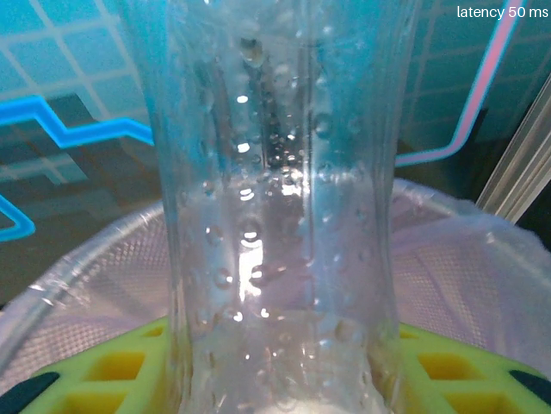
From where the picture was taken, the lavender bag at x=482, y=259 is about 15.1 cm away.
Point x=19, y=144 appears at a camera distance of 28.4 cm.
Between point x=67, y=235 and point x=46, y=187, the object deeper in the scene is point x=67, y=235.
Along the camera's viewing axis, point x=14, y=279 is 43.5 cm out.
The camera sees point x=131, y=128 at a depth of 28.7 cm.
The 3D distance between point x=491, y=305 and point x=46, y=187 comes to 37.0 cm.
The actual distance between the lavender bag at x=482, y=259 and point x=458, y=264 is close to 1.2 cm.
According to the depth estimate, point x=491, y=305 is 14.9 cm from the camera.
